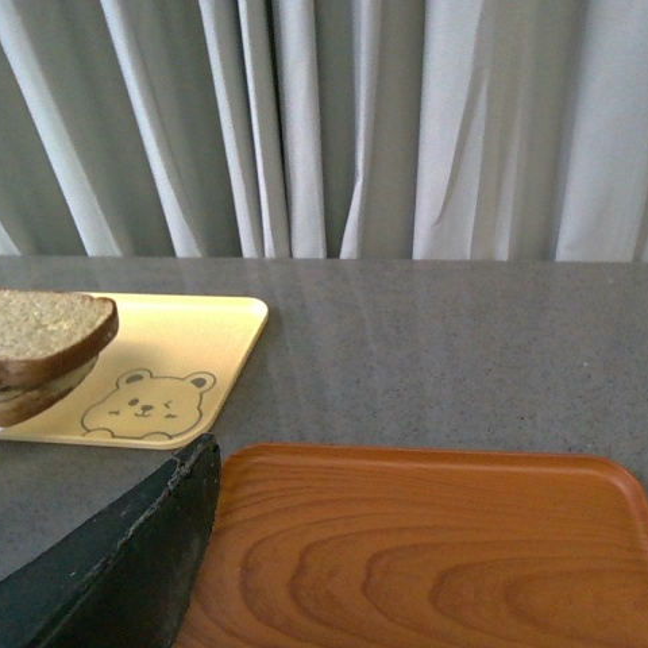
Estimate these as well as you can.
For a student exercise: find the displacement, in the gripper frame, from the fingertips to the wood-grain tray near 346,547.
Left 43 millimetres, down 227 millimetres, forward 155 millimetres
